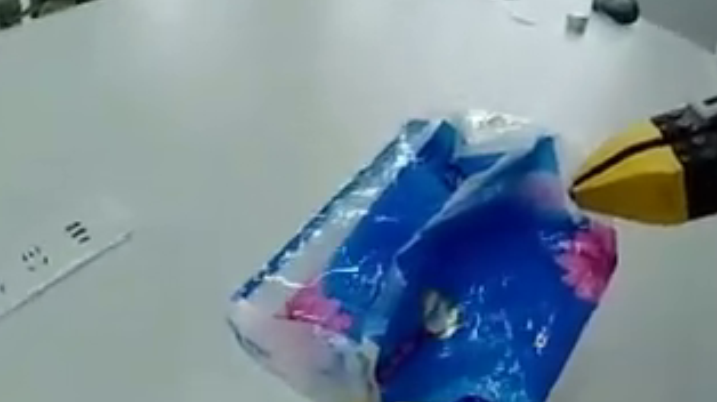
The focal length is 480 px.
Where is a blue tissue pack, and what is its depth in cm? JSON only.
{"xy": [441, 286], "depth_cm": 15.3}
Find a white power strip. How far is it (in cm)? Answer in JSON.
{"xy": [71, 240], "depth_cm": 30.8}
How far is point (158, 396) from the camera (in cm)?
23.5
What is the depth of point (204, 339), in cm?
27.2
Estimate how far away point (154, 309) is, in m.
0.280
